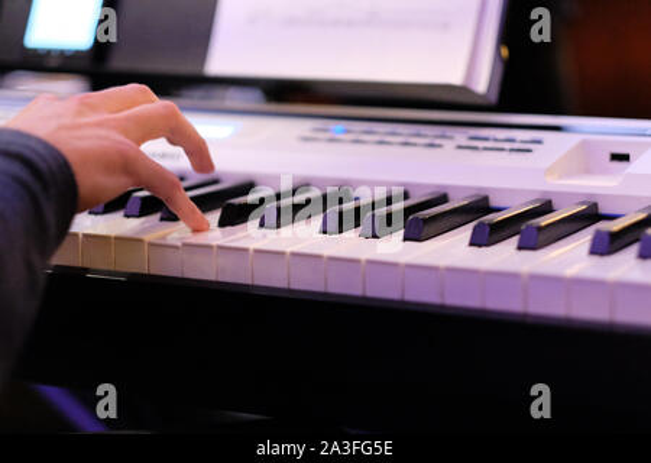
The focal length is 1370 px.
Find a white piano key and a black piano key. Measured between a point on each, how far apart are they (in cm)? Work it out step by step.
White piano key: pixel (518, 269), depth ≈ 65.1 cm
Black piano key: pixel (210, 197), depth ≈ 81.2 cm
Offset in the image plane ≈ 16.5 cm
Depth offset = 81.2 - 65.1 = 16.1 cm
Straight-line distance = √(offset in the image plane² + depth offset²) = √(16.5² + 16.1²) = 23.1 cm
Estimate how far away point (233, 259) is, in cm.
71.2
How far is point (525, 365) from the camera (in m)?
0.681
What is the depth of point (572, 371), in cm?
67.6
